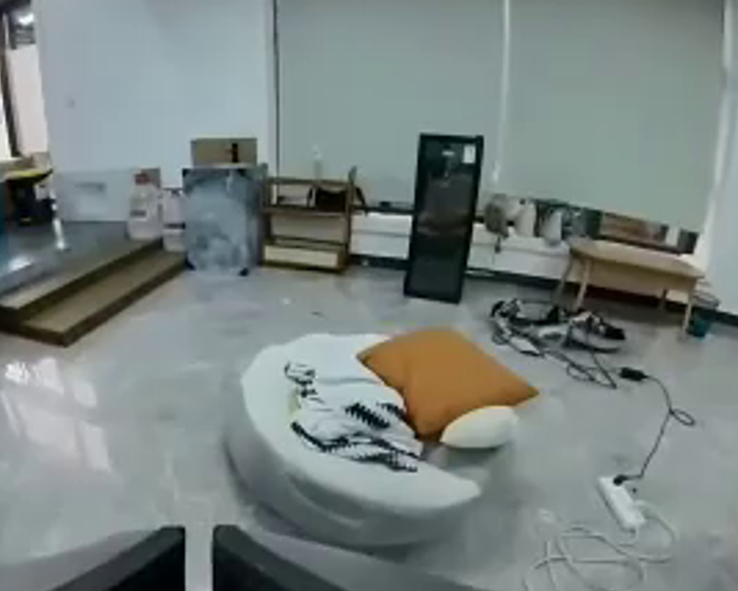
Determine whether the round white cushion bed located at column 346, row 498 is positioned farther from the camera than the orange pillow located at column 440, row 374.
No.
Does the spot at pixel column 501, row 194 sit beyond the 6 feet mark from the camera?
Yes.
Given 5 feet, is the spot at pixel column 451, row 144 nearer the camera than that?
No.
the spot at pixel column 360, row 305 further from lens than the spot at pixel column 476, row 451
Yes.
